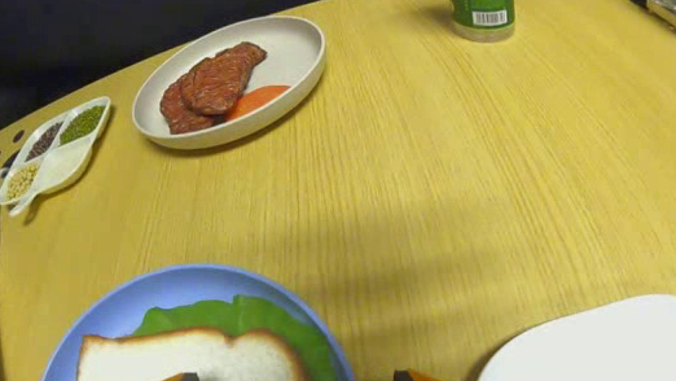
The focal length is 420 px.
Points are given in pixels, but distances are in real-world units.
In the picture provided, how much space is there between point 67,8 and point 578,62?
641mm

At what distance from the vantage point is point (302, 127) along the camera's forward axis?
1.086 feet

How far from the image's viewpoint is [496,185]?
0.248 meters

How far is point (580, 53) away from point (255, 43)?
0.324 metres

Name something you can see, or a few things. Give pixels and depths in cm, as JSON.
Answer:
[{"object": "bench", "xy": [495, 163], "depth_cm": 25.8}]

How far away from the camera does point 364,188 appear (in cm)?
27.3

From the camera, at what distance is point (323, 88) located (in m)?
0.360

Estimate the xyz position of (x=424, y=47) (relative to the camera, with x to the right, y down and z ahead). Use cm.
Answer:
(8.1, -15.1, 36.5)

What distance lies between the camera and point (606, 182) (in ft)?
0.746

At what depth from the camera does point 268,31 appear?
1.380 ft

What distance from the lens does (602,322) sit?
163 millimetres

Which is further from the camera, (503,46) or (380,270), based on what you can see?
(503,46)

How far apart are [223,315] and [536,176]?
20.4cm

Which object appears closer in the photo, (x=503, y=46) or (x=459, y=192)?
(x=459, y=192)

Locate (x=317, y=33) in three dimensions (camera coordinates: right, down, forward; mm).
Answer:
(-16, -170, 374)

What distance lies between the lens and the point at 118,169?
0.364m

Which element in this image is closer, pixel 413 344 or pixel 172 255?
pixel 413 344

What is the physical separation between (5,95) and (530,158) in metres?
0.799
